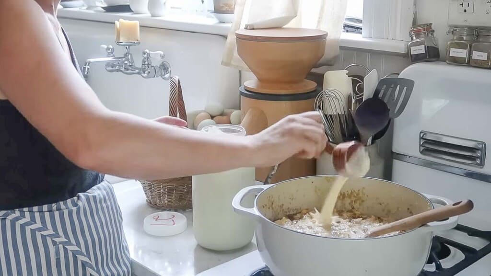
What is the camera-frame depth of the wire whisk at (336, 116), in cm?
106.7
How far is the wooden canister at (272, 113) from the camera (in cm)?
118.1
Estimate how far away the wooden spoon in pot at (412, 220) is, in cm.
73.3
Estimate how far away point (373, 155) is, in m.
1.127
